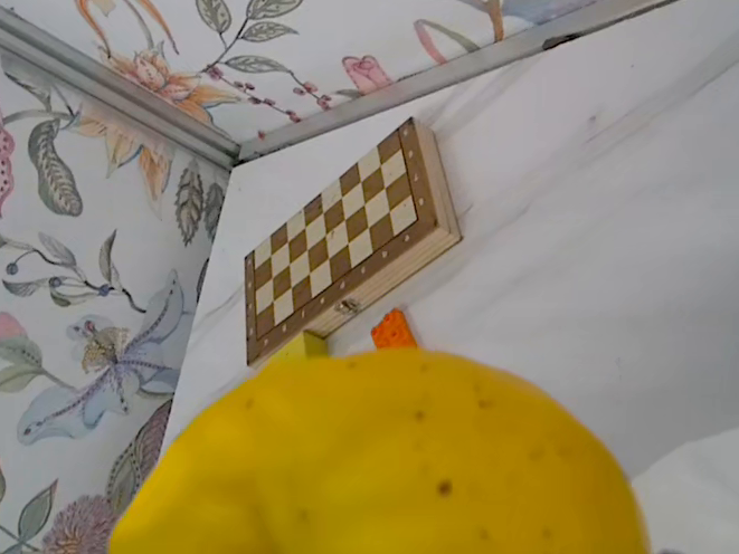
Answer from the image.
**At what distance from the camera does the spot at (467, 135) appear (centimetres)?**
approximately 64.7 centimetres

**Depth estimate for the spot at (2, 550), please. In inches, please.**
approximately 30.9 inches

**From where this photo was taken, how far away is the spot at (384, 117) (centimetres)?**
approximately 74.8 centimetres

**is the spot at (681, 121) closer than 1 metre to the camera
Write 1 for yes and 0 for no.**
1

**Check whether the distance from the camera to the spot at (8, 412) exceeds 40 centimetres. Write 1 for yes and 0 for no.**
1

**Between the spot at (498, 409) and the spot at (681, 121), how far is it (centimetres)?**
approximately 47.5 centimetres

